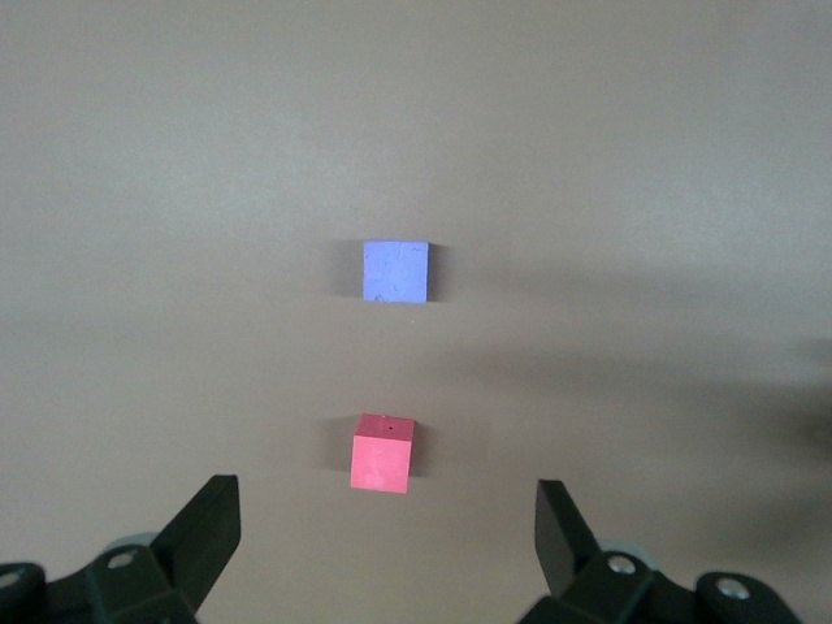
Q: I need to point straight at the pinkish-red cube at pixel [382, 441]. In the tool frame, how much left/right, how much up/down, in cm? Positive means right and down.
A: (-2.9, 9.6)
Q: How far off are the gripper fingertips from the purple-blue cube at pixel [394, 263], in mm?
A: 341
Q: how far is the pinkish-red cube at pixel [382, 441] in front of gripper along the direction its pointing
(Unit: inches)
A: 13.7
